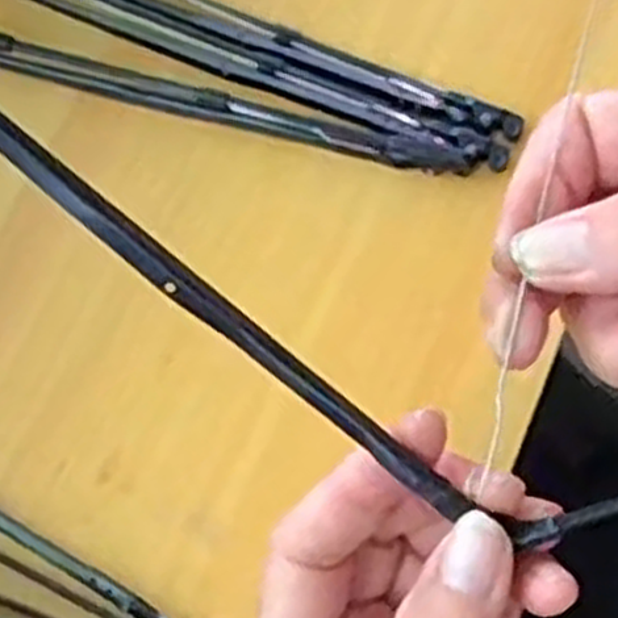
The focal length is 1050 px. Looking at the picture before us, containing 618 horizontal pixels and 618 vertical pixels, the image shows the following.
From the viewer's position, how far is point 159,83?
35.8cm

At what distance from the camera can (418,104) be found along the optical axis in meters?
0.347

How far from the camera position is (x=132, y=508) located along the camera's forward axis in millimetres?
310

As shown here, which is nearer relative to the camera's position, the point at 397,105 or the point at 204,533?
the point at 204,533

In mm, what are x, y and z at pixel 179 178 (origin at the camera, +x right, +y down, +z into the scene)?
(-42, -42, 347)

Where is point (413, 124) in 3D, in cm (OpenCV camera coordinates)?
(3.4, -6.0, 34.3)

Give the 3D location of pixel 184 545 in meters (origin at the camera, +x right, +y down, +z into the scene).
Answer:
(-0.036, 0.069, 0.304)

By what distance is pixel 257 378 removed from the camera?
1.055 feet

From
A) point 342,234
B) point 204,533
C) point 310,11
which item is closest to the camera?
point 204,533

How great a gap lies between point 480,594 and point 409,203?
0.155 m

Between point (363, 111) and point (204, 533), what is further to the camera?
point (363, 111)

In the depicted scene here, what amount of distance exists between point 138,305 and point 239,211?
1.76 inches

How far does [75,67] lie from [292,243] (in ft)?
0.319

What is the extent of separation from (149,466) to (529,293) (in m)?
0.139

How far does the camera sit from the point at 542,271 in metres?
0.223

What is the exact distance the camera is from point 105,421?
1.050ft

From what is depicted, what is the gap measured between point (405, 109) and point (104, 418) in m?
0.138

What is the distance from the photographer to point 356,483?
223mm

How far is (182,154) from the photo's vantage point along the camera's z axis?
13.75 inches

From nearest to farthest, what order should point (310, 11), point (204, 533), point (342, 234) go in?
point (204, 533) < point (342, 234) < point (310, 11)

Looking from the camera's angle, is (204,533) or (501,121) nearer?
(204,533)

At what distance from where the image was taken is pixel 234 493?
0.309 metres

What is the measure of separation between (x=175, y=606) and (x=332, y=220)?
129mm
